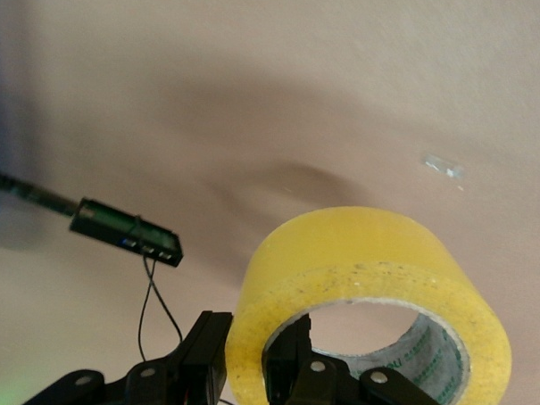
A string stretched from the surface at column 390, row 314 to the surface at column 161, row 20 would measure 28 centimetres.
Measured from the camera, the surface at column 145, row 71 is 24 centimetres away.
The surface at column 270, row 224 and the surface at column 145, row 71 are 14 centimetres apart.
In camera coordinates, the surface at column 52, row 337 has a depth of 36 centimetres.
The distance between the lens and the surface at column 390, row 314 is 29 centimetres.
